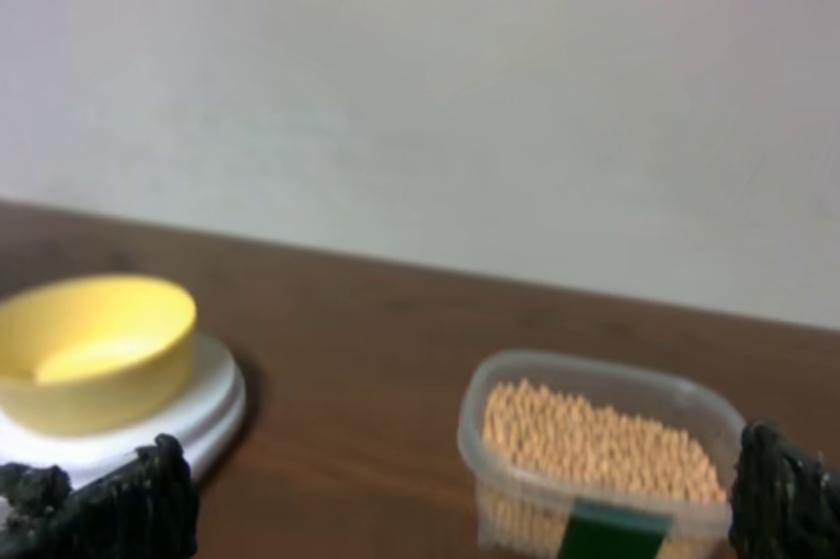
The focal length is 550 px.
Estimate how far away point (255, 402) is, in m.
0.398
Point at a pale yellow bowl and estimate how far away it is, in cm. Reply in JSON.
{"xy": [77, 353], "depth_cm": 35.0}
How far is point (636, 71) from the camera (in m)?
0.514
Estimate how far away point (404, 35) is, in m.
0.537
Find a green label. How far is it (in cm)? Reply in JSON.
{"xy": [613, 538], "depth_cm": 26.5}
